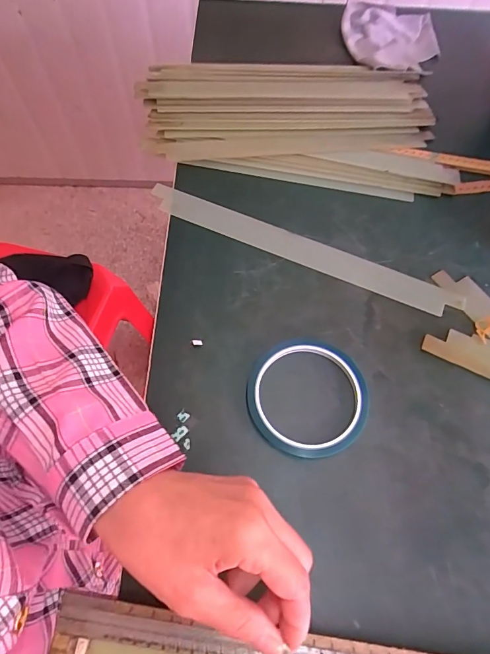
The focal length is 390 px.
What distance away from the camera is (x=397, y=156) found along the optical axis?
41.0 cm

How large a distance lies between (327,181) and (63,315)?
29.2 cm

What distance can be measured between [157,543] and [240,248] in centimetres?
25.5

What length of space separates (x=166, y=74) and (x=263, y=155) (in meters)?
0.159

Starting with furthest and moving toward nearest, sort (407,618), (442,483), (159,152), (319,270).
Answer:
(159,152)
(319,270)
(442,483)
(407,618)

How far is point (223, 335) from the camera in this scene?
0.325 m

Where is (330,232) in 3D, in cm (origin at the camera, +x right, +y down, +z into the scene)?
(8.3, -9.2, 37.6)

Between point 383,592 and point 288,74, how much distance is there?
50.9 centimetres

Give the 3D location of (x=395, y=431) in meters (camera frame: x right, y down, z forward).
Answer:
(0.116, 0.080, 0.296)

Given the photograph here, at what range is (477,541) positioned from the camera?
264 millimetres

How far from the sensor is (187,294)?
342mm

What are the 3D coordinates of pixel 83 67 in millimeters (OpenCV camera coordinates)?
(-443, -713, 1061)

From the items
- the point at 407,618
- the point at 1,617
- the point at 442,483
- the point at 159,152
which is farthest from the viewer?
the point at 159,152

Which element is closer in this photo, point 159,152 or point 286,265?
point 286,265

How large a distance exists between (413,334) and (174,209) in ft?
0.826

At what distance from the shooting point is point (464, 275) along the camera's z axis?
0.357 metres

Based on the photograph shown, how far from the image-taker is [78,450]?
21.8 cm

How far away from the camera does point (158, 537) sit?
195 millimetres

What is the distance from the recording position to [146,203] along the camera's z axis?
1345 mm

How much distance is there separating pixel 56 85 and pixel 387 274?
116.9 centimetres

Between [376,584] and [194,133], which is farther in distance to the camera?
[194,133]

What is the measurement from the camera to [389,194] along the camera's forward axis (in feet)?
1.301
